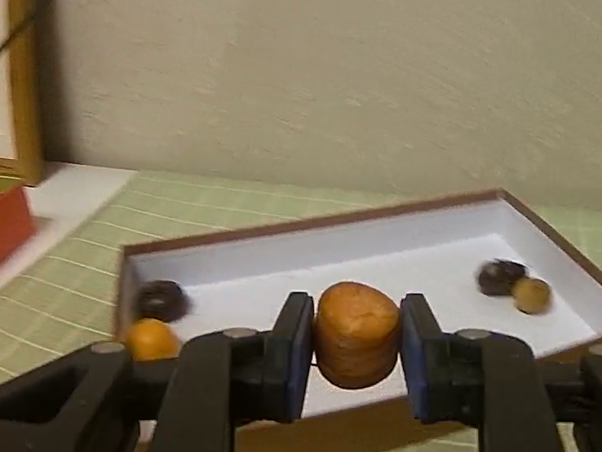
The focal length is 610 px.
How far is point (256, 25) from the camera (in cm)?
62.5
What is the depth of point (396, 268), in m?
0.506
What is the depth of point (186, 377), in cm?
8.5
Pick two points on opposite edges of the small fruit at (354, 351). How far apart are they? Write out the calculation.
Actual span ≈ 2.6 cm
Opposite edges: (351, 390), (360, 283)
Span in the image = √((360 − 351)² + (390 − 283)²) = 107 px
